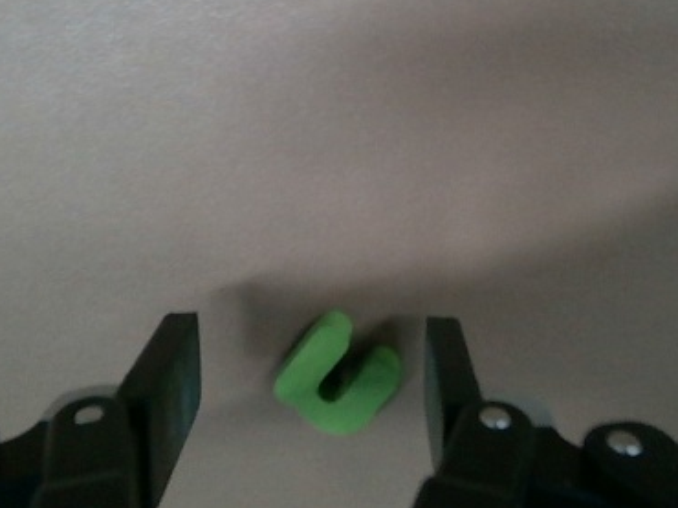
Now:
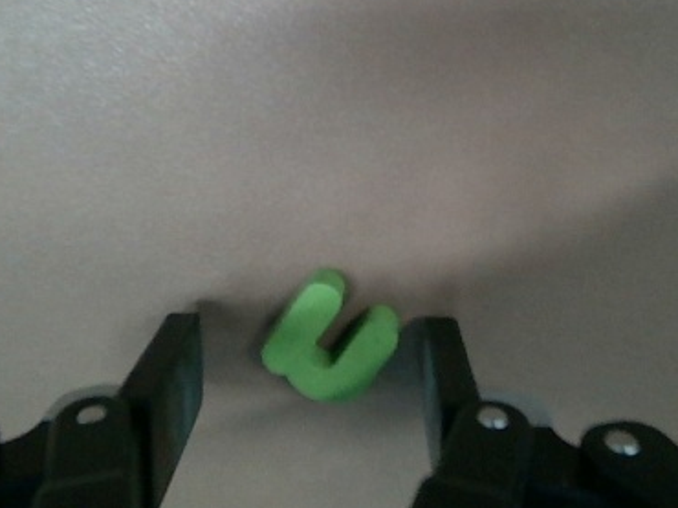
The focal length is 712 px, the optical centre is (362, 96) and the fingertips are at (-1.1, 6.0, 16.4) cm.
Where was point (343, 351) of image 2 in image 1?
[348, 387]
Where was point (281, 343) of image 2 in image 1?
[291, 377]
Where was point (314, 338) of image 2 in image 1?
[322, 375]
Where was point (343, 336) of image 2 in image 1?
[349, 372]
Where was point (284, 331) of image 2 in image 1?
[295, 365]
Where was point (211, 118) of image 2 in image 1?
[227, 130]
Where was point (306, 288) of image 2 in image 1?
[317, 326]
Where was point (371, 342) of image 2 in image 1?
[374, 380]
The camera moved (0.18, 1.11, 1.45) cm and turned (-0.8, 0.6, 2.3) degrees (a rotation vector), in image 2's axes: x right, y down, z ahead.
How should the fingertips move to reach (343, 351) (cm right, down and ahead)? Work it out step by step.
Match in image 1: (348, 387)
Lens distortion: small
Corrected for the turn = (348, 387) rotated by (0.8, -0.6, -2.3) degrees = (352, 376)
Disparity in y = 376 - 351 = 25 px
Pixels from centre = 376 - 96 = 280 px
Depth = (focal length * move down - pixels from centre * move ahead) / disparity = (712 * 1.11 - 280 * 1.45) / 25 = (790.32 - 406) / 25 = 384.32 / 25 = 15.4 cm
Right of the camera = (x - centre x) * depth / focal length = (343 - 362) * 15.4 / 712 = -0.4 cm
Down from the camera = (y - centre y) * depth / focal length = (351 - 96) * 15.4 / 712 = 5.5 cm
Offset = (right, down, depth) - fingertips = (-0.4, 5.5, 15.4) - (-1.1, 6.0, 16.4) = (0.7, -0.5, -1.0) cm
Between the fingers? yes
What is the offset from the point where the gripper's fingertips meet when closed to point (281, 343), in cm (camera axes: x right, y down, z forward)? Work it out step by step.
Match in image 1: (291, 377)
Lens distortion: small
Corrected for the turn = (291, 377) rotated by (0.8, -0.6, -2.3) degrees = (295, 369)
Disparity in y = 369 - 343 = 26 px
Pixels from centre = 369 - 96 = 273 px
Depth = (focal length * move down - pixels from centre * move ahead) / disparity = (712 * 1.11 - 273 * 1.45) / 26 = (790.32 - 395.85) / 26 = 394.47 / 26 = 15.2 cm
Right of the camera = (x - centre x) * depth / focal length = (281 - 362) * 15.2 / 712 = -1.7 cm
Down from the camera = (y - centre y) * depth / focal length = (343 - 96) * 15.2 / 712 = 5.3 cm
Offset = (right, down, depth) - fingertips = (-1.7, 5.3, 15.2) - (-1.1, 6.0, 16.4) = (-0.6, -0.7, -1.2) cm
Between the fingers? yes
